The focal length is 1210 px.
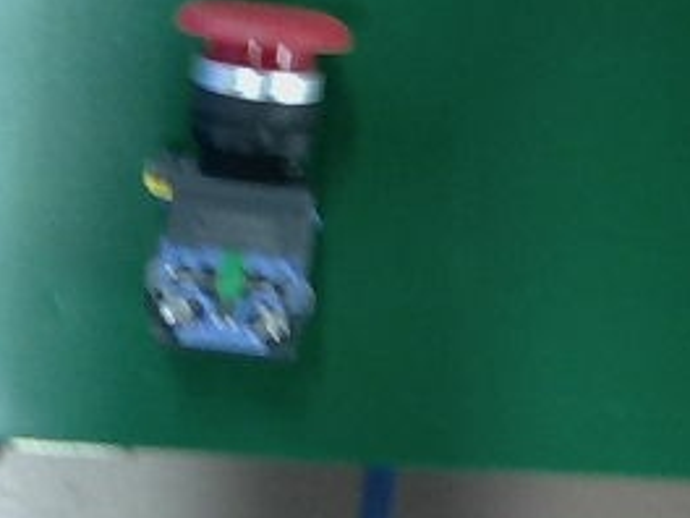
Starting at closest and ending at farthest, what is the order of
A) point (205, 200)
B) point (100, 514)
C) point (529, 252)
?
point (205, 200)
point (529, 252)
point (100, 514)

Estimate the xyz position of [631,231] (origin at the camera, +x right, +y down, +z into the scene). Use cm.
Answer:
(7.0, -0.7, 31.2)

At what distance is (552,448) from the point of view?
321 mm

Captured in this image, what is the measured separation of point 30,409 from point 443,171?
11.9cm

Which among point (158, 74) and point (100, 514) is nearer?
point (158, 74)

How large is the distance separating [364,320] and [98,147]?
0.260 ft

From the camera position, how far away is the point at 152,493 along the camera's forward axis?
0.386 metres

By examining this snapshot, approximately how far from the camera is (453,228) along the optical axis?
0.307 m

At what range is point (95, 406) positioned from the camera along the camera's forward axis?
305 millimetres

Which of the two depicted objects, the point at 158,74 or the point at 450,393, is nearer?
the point at 158,74

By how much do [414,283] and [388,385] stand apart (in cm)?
2.7

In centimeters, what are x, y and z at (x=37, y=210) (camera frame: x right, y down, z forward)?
(-7.6, -1.2, 29.4)

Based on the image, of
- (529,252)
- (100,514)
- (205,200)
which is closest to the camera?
(205,200)

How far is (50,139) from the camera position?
0.290 m

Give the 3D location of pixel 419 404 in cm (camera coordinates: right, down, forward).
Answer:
(1.8, 3.6, 31.5)

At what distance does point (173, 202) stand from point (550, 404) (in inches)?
4.28

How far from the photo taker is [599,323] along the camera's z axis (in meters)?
0.316

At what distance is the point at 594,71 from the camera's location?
0.302 m

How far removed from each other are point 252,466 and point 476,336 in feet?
0.351

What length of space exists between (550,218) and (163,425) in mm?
110

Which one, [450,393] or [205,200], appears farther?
[450,393]

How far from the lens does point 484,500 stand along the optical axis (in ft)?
1.307

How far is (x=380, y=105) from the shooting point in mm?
298
